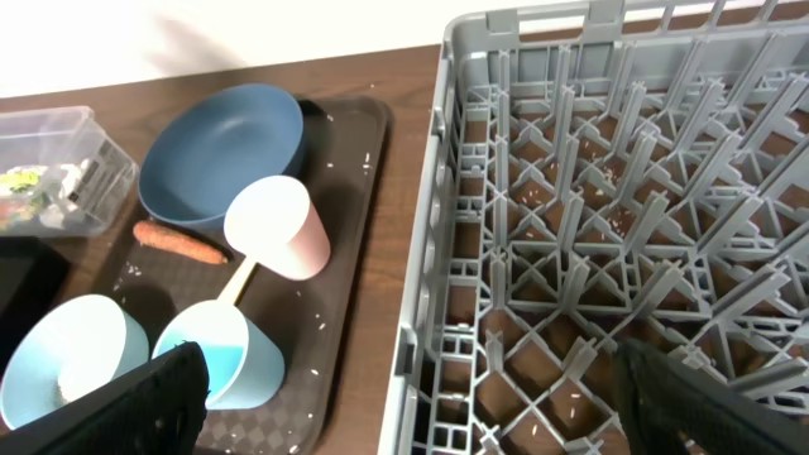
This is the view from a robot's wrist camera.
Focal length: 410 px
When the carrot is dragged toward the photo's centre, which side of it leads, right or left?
right
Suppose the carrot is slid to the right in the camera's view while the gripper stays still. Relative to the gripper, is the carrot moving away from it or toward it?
toward it
